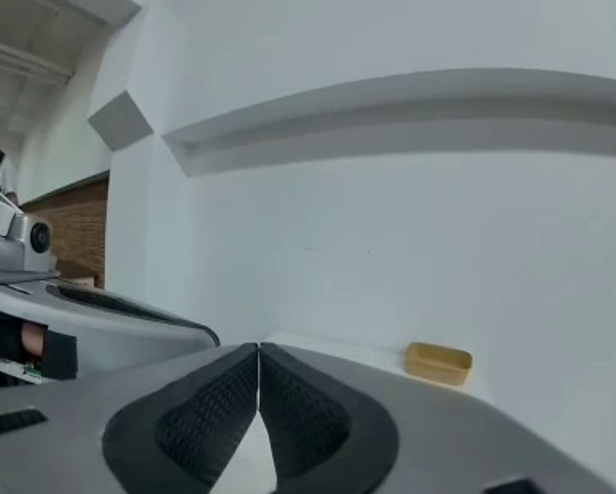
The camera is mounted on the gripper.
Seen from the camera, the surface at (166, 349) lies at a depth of 92 millimeters.
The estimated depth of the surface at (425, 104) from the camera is 647 millimeters.
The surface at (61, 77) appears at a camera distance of 1521 millimeters.
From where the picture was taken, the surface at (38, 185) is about 1782 millimeters away.
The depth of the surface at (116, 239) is 893 millimeters.
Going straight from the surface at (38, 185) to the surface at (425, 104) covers 3882 millimeters.
